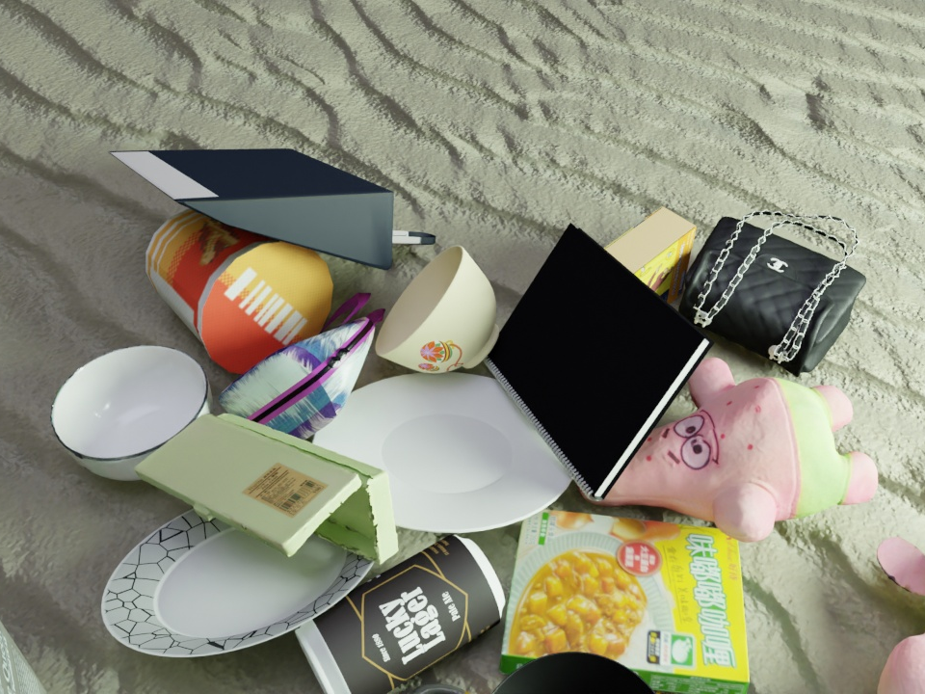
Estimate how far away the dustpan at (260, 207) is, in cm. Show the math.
Endpoints: (115, 151), (430, 244)
True span ≈ 30.3 cm
Apparent span = sqrt((430 - 115)^2 + (244 - 151)^2) = 328 px
Focal length ≈ 880 px
Depth = focal length * true span / apparent span = 880 * 30.3 / 328 = 81.3 cm
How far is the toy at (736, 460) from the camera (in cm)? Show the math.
Endpoints: (650, 434), (876, 492)
True span ≈ 18.6 cm
Apparent span = sqrt((876 - 650)^2 + (492 - 434)^2) = 233 px
Depth = focal length * true span / apparent span = 880 * 18.6 / 233 = 70.2 cm
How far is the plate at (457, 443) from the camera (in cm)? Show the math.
Endpoints: (312, 442), (546, 443)
True span ≈ 18.8 cm
Apparent span = sqrt((546 - 312)^2 + (443 - 442)^2) = 234 px
Depth = focal length * true span / apparent span = 880 * 18.8 / 234 = 70.7 cm
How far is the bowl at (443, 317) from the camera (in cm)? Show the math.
Endpoints: (444, 249), (444, 372)
True span ≈ 10.9 cm
Apparent span = 372 - 249 = 123 px
Depth = focal length * true span / apparent span = 880 * 10.9 / 123 = 78.0 cm
